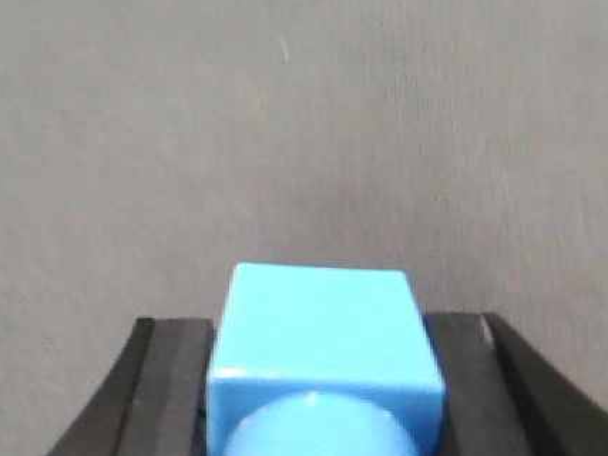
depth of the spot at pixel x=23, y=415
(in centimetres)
26.8 centimetres
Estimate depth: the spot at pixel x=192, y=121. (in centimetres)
31.4 centimetres
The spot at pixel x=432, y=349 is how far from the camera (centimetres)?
9.9 centimetres
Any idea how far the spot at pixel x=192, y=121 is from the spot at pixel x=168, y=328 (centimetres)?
21.9 centimetres
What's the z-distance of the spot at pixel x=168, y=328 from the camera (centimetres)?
10.7 centimetres
